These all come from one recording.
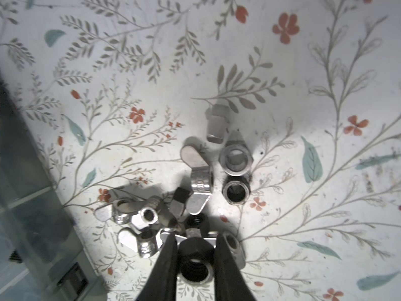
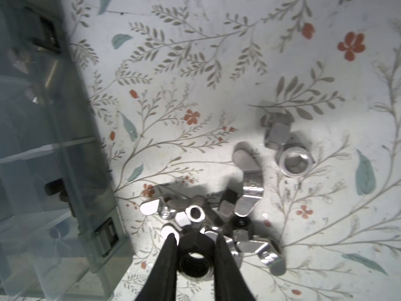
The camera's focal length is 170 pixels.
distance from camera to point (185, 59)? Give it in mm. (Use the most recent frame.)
About 149 millimeters from the camera.

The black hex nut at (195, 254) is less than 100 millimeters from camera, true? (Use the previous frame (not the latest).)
Yes

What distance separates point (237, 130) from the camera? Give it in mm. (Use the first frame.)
Somewhere near 135 millimeters.

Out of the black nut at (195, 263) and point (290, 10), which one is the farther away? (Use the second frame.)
Point (290, 10) is further.

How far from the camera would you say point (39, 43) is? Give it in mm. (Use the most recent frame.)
It's about 140 millimeters away.

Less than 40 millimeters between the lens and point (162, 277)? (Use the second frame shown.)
No

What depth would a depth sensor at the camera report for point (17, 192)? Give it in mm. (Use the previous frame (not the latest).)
Maybe 151 millimeters.

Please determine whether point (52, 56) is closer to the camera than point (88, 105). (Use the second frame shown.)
Yes

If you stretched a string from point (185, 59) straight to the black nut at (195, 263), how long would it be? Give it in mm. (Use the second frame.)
The distance is about 145 millimeters.

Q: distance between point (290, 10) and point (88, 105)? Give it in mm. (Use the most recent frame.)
The distance is about 206 millimeters.

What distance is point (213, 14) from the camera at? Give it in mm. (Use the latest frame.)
Close to 137 millimeters.

